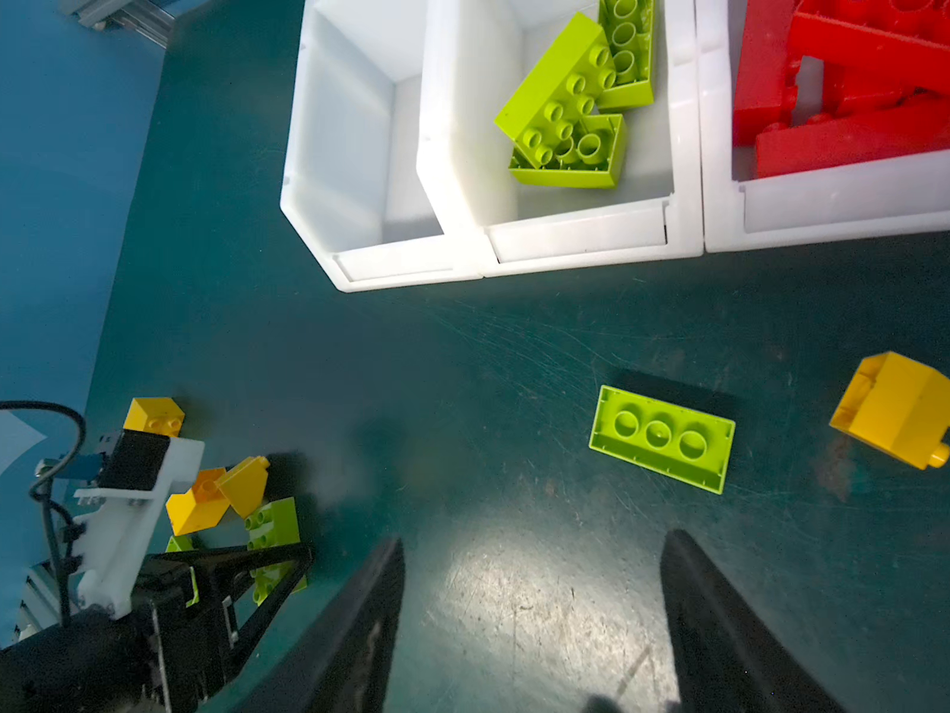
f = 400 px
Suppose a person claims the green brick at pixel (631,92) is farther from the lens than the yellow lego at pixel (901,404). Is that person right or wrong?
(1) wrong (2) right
2
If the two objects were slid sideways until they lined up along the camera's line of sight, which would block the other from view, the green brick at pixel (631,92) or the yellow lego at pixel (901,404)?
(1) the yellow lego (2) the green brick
1
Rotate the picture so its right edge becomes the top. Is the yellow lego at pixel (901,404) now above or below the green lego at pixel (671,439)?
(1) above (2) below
1
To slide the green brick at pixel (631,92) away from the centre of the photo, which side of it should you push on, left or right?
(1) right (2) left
2
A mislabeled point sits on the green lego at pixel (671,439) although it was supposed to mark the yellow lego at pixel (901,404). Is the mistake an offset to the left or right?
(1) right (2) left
2
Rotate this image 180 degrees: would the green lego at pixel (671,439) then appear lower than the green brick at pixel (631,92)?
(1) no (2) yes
1
